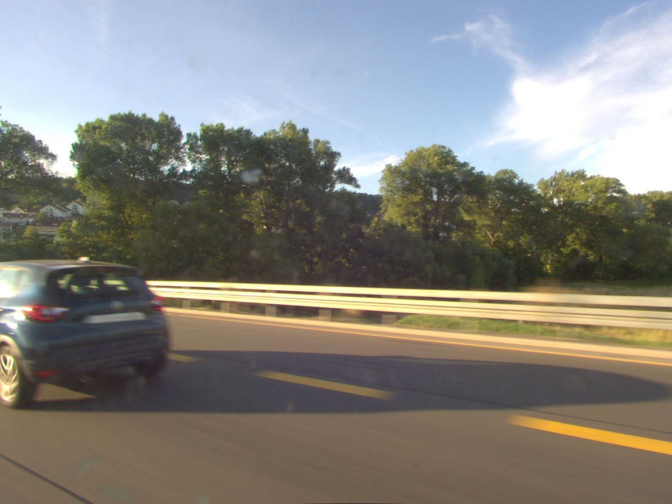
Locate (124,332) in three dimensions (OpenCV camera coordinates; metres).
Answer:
(-2.27, 0.84, 4.49)

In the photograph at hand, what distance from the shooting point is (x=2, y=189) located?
55.5 meters

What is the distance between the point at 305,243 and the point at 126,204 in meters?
28.4

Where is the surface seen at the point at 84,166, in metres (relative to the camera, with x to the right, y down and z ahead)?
(-35.69, -11.60, 60.07)

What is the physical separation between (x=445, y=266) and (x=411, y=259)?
41.3 ft

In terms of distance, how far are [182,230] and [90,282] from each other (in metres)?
56.2

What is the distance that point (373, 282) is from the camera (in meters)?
70.3

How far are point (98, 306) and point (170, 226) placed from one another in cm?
5661

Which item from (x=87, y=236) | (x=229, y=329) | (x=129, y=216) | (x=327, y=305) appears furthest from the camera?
(x=129, y=216)

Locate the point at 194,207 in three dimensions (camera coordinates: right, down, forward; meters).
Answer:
(-19.46, -5.88, 57.44)

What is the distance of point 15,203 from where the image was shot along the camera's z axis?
5742 cm

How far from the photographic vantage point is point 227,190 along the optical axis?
68692mm

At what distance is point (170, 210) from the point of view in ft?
187

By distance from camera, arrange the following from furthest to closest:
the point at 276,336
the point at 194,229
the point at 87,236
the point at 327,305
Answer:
the point at 87,236
the point at 194,229
the point at 327,305
the point at 276,336

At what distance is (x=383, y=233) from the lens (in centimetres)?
7515

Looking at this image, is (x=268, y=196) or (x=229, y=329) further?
(x=268, y=196)

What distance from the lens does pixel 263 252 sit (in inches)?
2278

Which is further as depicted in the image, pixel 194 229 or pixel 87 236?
pixel 87 236

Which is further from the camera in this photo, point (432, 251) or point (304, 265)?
point (432, 251)

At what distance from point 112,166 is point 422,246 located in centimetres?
4860

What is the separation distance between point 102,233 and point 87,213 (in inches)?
265

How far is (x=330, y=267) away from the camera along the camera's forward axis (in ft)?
233

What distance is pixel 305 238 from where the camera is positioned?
6993cm
